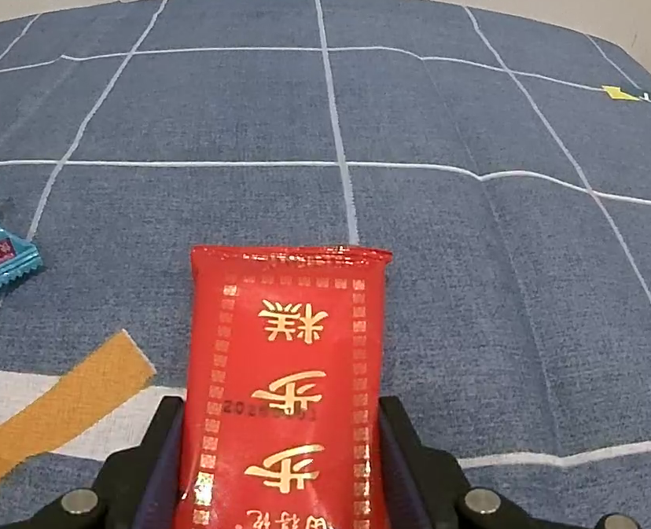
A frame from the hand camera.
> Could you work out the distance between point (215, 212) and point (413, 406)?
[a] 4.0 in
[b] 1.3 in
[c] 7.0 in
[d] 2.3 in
a
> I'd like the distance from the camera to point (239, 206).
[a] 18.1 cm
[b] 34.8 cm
a
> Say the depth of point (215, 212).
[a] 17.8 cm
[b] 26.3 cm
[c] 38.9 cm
a
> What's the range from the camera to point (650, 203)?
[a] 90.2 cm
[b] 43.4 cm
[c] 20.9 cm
c
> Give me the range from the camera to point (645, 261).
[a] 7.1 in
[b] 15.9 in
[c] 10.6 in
a
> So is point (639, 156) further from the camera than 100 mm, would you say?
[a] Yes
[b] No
a
